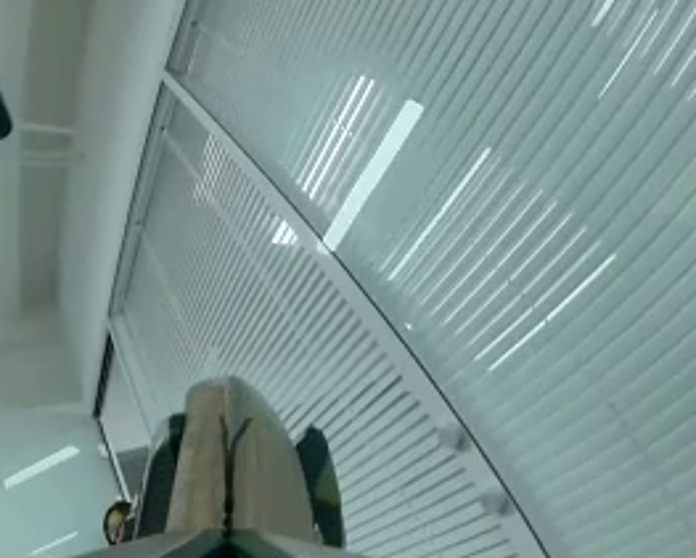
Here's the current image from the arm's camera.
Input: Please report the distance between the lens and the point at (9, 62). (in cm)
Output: 139.1 cm from the camera.
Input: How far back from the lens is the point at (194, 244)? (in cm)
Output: It's about 104.1 cm away.
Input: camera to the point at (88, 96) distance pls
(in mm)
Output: About 1673 mm.
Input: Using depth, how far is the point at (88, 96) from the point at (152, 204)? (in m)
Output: Best guess: 0.991 m.
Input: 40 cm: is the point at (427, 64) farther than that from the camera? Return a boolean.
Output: True
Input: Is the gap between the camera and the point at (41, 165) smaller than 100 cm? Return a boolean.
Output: False
